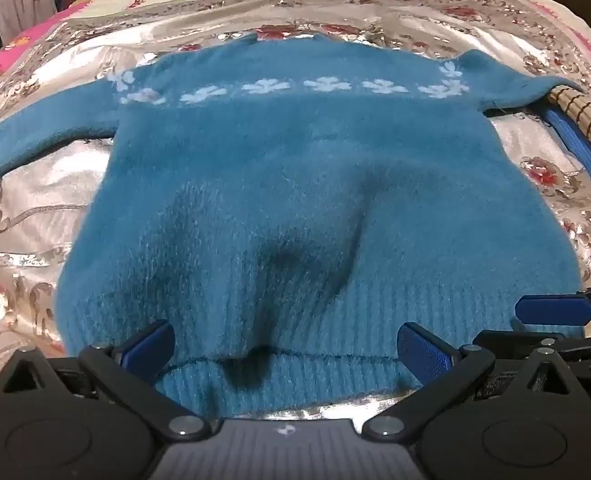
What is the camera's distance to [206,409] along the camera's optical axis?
172mm

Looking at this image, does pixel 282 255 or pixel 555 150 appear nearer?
pixel 282 255

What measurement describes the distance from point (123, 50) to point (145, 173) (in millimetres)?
357

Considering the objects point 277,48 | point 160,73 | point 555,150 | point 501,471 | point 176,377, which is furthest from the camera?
point 277,48

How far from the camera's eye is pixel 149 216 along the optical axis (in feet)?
0.604

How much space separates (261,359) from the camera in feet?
0.636

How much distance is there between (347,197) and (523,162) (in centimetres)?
27.3

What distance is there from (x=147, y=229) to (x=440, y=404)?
0.546 feet

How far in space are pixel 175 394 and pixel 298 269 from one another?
0.332ft

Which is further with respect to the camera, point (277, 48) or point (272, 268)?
point (277, 48)

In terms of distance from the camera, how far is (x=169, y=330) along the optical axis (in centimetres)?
13.0

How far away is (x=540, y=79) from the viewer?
0.385 meters

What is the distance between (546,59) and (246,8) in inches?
27.40

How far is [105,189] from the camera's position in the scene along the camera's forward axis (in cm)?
25.9

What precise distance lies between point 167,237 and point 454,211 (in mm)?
209

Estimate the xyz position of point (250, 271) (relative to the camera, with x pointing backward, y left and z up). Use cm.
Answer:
(-17.1, 2.3, -1.6)

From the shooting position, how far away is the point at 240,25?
560 mm

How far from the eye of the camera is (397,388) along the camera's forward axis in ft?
0.590

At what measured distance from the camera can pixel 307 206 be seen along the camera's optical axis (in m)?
0.199

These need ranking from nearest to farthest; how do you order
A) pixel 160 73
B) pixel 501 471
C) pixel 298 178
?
pixel 501 471 < pixel 298 178 < pixel 160 73

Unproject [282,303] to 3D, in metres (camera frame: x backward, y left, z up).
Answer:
(-0.191, 0.007, -0.036)

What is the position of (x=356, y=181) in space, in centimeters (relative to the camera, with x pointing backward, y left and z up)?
(-22.5, -4.1, 3.9)

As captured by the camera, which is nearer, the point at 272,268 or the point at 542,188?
the point at 272,268
